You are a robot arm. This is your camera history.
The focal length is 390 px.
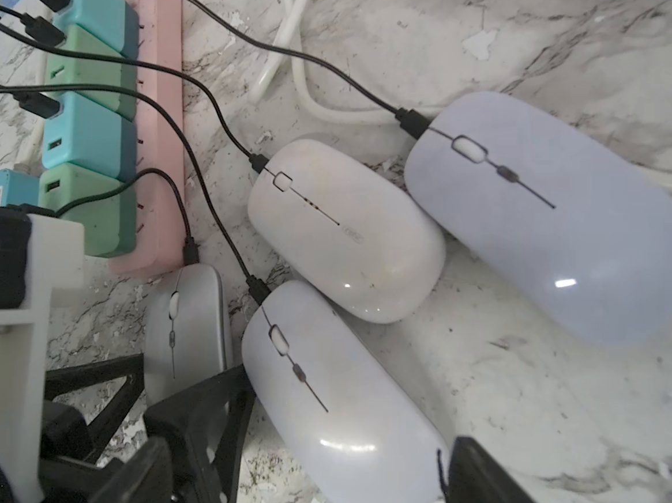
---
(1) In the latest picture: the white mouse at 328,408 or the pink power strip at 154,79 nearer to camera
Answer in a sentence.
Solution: Between the pink power strip at 154,79 and the white mouse at 328,408, the nearer to the camera turns out to be the white mouse.
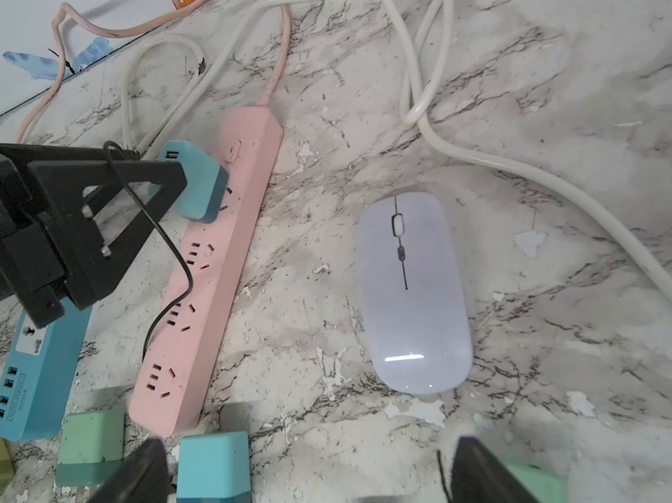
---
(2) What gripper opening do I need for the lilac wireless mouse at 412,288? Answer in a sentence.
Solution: The lilac wireless mouse at 412,288 has a width of 5.7 centimetres.
